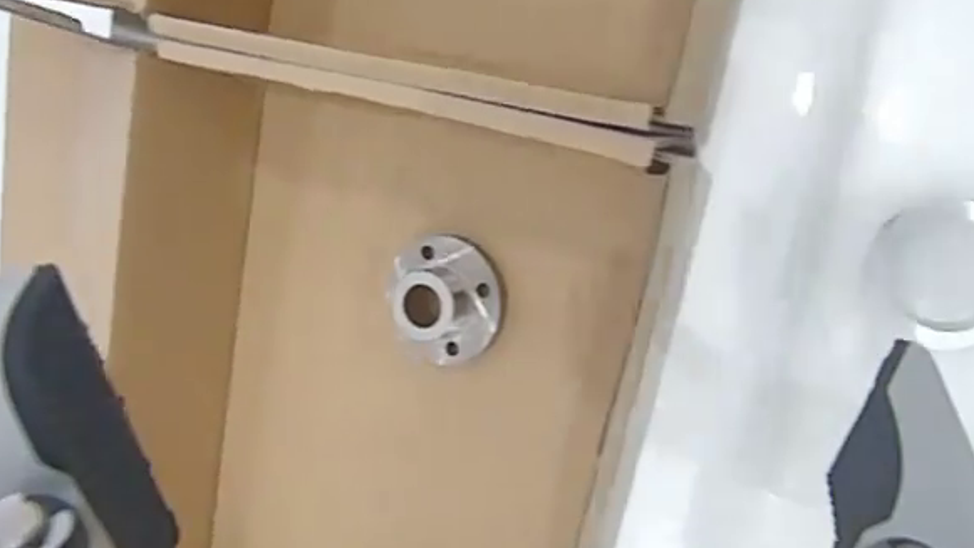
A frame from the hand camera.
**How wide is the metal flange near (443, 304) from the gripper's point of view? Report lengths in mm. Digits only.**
47

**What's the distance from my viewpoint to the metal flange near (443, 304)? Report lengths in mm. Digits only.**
329

